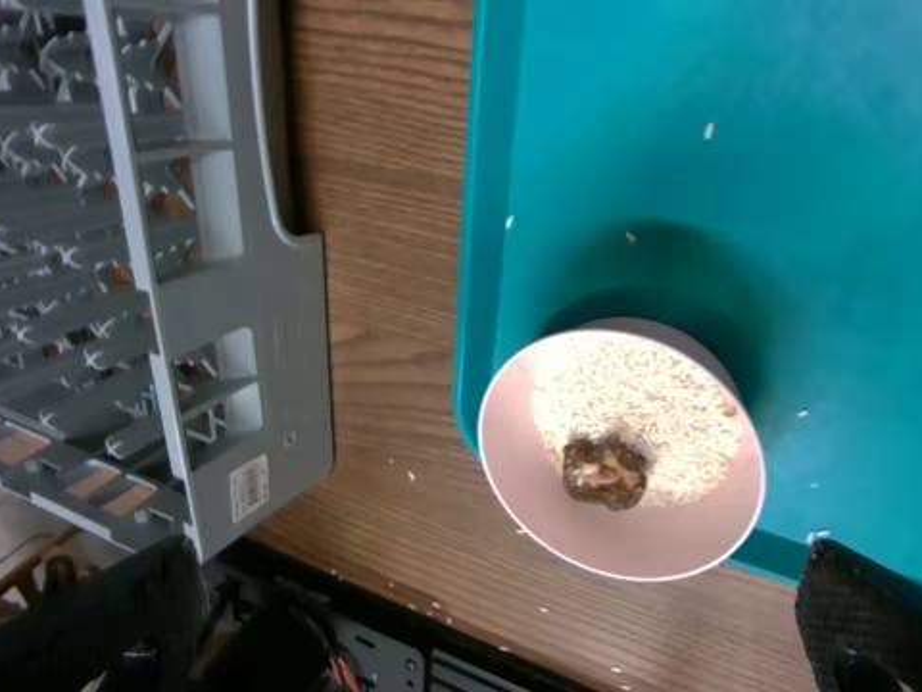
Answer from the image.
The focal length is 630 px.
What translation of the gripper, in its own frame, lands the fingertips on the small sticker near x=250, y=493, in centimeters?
Shift 13.7 cm to the left, 14.5 cm down and 20.4 cm forward.
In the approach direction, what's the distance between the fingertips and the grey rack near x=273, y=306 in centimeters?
Around 22.7 cm to go.
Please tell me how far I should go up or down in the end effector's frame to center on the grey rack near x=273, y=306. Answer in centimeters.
The up/down offset of the grey rack near x=273, y=306 from the tool axis, in the end effector's frame, is 4.5 cm down.
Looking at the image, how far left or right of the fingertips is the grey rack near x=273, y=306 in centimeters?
Looks like 11.7 cm to the left.
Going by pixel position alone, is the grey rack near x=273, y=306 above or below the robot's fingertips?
In the image, the grey rack near x=273, y=306 is above the robot's fingertips.
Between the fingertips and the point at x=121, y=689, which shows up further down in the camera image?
The point at x=121, y=689 is further down in the camera image.
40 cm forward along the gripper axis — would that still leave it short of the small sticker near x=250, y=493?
No.
